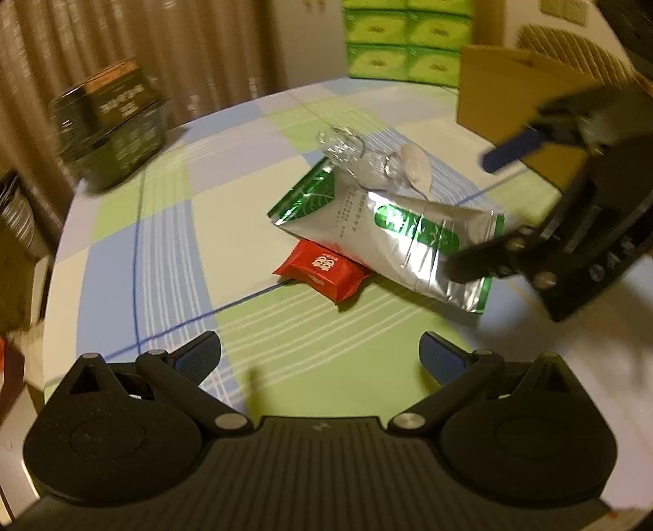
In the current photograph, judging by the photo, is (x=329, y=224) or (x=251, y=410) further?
(x=329, y=224)

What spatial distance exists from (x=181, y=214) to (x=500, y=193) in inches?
13.45

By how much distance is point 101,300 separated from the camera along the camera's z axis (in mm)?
231

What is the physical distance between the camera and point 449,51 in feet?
1.459

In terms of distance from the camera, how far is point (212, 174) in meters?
0.346

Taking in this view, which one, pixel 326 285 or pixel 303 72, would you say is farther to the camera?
pixel 303 72

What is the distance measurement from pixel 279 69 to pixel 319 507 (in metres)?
1.470

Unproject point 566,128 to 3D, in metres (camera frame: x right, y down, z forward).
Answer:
(0.135, -0.074, 0.116)

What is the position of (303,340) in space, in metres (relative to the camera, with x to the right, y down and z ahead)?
(-0.012, 0.051, 0.196)

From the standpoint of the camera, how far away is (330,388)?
172 mm

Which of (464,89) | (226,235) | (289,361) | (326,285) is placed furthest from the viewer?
(464,89)

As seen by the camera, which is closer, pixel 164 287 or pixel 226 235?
pixel 164 287

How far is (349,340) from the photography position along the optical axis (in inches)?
7.60

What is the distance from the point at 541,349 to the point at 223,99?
139.8 centimetres

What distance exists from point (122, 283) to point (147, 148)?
257mm

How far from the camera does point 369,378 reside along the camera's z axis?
6.85 inches

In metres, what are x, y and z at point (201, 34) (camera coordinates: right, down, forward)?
(-0.489, -0.924, 0.913)

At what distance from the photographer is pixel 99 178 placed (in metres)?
0.338

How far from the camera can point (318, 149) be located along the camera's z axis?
0.358 meters

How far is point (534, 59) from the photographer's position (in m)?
0.344

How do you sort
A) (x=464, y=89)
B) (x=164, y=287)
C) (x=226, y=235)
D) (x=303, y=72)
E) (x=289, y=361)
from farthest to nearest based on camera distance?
(x=303, y=72), (x=464, y=89), (x=226, y=235), (x=164, y=287), (x=289, y=361)

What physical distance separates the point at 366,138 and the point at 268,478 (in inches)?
15.09

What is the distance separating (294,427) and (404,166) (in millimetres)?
283
